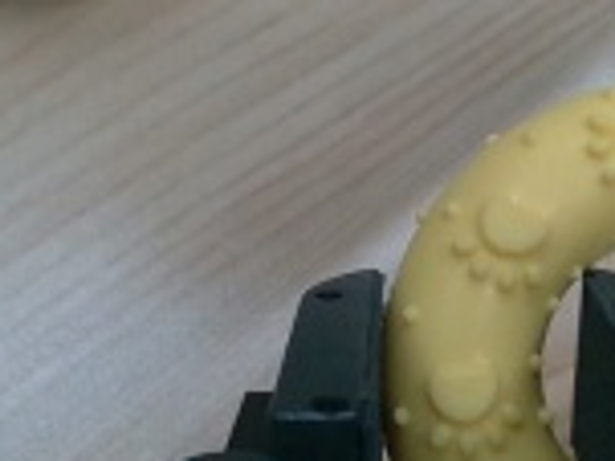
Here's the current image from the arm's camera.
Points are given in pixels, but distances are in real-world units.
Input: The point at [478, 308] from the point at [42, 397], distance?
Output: 10.4 centimetres
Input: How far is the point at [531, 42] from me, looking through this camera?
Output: 18.1 centimetres
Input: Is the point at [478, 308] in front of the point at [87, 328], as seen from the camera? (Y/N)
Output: Y
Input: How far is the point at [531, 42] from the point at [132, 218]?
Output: 8.8 centimetres
